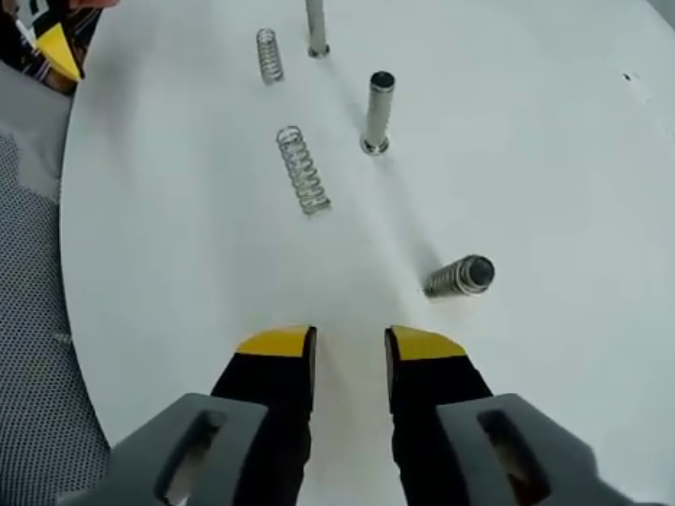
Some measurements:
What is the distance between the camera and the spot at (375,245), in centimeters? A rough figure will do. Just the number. 17
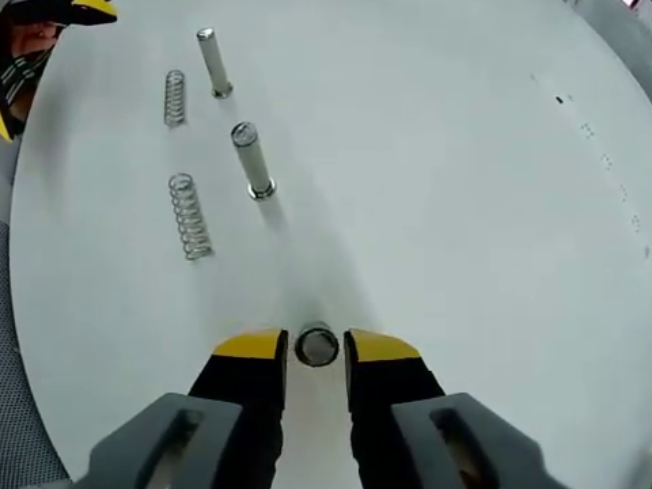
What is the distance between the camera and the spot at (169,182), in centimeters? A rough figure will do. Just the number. 17
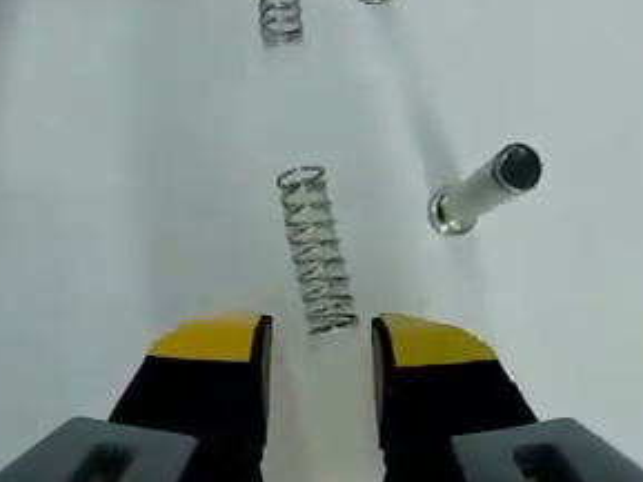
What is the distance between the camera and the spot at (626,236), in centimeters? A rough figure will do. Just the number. 15
